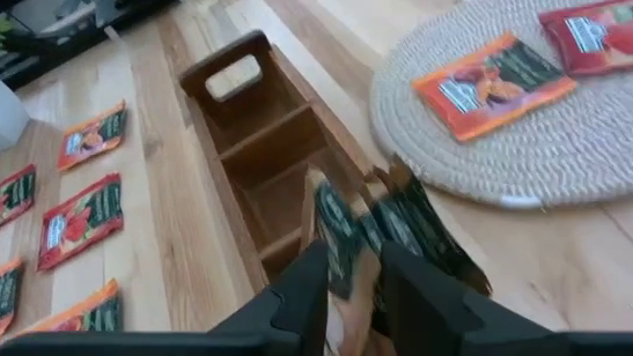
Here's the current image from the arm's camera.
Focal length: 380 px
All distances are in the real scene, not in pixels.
Query: how far pixel (451, 301) from pixel (612, 72)
Result: The distance of pixel (451, 301) from pixel (612, 72) is about 22.9 centimeters.
Query: Depth check: is pixel (451, 301) in front of pixel (240, 267) from the camera's point of view? (yes/no)
Result: Yes.
Query: I want to know how far pixel (479, 320) is from the camera.
Result: From the lens, pixel (479, 320) is about 6.1 centimeters away.
Query: what is distance of pixel (161, 188) to the camera
Result: The camera sees pixel (161, 188) at a depth of 30.1 centimeters.
Query: depth check: pixel (612, 72) beyond pixel (267, 32)? (yes/no)
Result: No.
Query: For this image, determine the depth of pixel (294, 126).
Result: The estimated depth of pixel (294, 126) from the camera is 23.1 centimeters.
